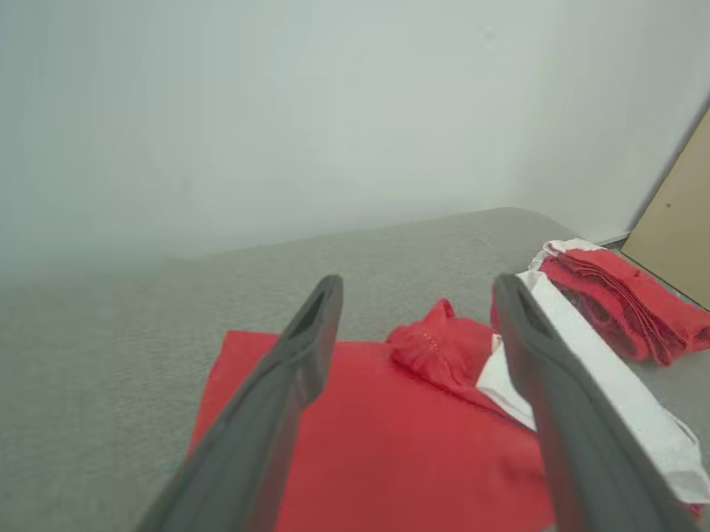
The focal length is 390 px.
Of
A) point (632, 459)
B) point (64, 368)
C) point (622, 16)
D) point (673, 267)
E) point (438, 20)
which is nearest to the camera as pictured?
point (632, 459)

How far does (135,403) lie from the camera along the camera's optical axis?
0.21 meters

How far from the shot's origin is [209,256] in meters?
0.34

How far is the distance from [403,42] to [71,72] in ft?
1.10

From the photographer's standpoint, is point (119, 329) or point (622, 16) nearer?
point (119, 329)

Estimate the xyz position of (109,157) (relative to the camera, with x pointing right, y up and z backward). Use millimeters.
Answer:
(-235, 105, -400)

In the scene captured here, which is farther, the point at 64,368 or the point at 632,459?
the point at 64,368

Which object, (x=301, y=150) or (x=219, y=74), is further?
(x=301, y=150)

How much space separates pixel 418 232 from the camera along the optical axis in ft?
1.39

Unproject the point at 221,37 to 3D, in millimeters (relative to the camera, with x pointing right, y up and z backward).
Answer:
(-125, 219, -382)

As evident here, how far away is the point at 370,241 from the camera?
1.281ft

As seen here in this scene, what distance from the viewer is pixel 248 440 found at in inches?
2.57

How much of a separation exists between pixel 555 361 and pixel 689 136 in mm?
1288

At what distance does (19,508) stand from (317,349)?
0.18 m

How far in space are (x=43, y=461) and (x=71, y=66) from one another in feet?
1.05

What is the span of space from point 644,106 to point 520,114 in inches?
15.72

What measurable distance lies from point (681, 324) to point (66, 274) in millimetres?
625

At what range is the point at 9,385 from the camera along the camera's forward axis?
0.22 metres

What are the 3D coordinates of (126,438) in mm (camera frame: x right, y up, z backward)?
(-112, -85, -198)

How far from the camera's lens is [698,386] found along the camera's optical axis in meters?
0.28

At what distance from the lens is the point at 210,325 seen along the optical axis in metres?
0.27

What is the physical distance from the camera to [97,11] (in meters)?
0.33

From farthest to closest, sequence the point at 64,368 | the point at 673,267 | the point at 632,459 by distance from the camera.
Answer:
1. the point at 673,267
2. the point at 64,368
3. the point at 632,459
